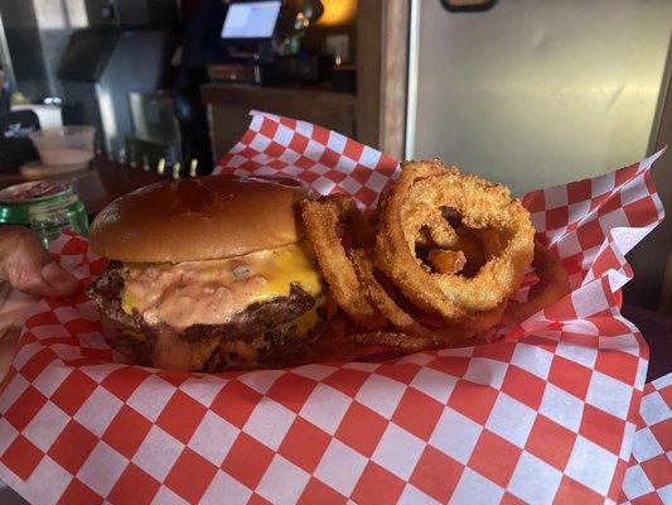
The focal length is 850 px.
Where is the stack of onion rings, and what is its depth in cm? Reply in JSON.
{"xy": [433, 259], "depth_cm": 43.1}
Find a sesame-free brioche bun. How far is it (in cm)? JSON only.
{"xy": [201, 219], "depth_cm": 42.5}
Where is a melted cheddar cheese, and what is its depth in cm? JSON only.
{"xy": [217, 284], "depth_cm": 41.8}
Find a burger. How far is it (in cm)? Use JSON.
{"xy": [208, 273], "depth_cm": 42.2}
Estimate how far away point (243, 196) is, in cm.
44.1
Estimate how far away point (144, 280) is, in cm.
42.3
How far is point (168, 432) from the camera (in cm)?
35.2
